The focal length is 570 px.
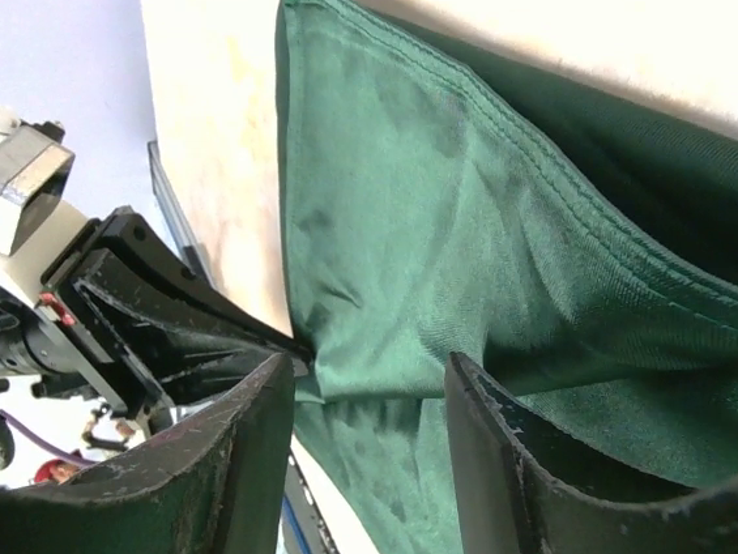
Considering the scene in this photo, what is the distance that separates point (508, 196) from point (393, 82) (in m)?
0.063

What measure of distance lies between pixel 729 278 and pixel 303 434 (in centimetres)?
27.5

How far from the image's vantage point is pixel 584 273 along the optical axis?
0.116 meters

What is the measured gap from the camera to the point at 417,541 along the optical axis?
23.8cm

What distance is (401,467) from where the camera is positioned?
23.6 centimetres

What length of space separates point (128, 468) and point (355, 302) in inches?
6.50

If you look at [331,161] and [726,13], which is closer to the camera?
[726,13]

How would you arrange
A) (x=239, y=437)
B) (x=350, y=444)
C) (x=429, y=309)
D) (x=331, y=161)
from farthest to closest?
(x=350, y=444) > (x=331, y=161) > (x=429, y=309) > (x=239, y=437)

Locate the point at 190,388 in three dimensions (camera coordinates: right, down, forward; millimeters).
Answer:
(-99, 62, 313)

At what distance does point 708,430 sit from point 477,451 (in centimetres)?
4.4

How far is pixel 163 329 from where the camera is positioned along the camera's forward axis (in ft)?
0.945

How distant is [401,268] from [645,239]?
10.5 cm

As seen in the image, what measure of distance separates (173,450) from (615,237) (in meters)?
0.087

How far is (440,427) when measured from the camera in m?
0.199

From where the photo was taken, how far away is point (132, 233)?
11.15 inches

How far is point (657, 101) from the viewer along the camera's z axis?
107mm

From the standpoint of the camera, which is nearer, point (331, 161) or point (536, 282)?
point (536, 282)

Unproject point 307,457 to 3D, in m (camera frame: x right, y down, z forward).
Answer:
(-0.041, 0.123, 0.382)

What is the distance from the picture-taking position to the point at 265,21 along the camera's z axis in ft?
0.934

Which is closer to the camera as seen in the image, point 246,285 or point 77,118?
point 246,285

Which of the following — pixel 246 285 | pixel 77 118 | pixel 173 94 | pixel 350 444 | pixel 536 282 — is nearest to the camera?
pixel 536 282

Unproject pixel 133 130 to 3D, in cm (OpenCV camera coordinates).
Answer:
(-29.8, -18.6, 72.5)

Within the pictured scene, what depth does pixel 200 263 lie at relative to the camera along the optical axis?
0.588m
